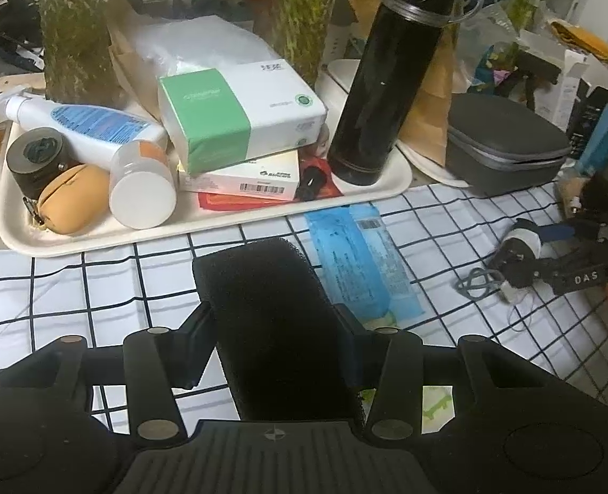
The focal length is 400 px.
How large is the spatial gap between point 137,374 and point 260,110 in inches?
11.11

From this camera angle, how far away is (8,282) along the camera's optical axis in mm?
250

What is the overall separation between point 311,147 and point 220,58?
13.3 cm

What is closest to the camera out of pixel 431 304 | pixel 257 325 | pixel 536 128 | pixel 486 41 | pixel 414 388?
pixel 414 388

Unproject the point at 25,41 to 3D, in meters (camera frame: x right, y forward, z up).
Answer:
(-0.439, 0.450, 0.323)

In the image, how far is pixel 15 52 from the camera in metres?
0.440

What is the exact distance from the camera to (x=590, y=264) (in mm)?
273

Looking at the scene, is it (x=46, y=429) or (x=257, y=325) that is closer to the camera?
(x=46, y=429)

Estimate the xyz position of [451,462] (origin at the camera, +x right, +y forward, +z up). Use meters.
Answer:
(0.024, 0.053, -0.035)

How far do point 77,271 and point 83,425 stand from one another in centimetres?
26.5

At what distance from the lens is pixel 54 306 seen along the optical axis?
25.4 cm

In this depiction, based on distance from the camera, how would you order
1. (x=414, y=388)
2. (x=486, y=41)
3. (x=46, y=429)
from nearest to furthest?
1. (x=46, y=429)
2. (x=414, y=388)
3. (x=486, y=41)

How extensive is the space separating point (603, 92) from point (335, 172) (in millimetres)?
513

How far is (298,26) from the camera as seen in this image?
1.305 feet

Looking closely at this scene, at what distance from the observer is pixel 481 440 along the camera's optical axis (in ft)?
0.187

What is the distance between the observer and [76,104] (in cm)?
35.0

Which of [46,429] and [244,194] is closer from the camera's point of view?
[46,429]

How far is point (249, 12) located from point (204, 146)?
1.589ft

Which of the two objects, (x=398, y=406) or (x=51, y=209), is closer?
(x=398, y=406)

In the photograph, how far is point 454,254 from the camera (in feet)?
1.281

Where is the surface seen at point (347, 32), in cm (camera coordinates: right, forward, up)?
(9.2, 69.6, 42.0)

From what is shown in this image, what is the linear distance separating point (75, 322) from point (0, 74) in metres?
0.439

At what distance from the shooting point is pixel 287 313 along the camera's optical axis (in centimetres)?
13.4
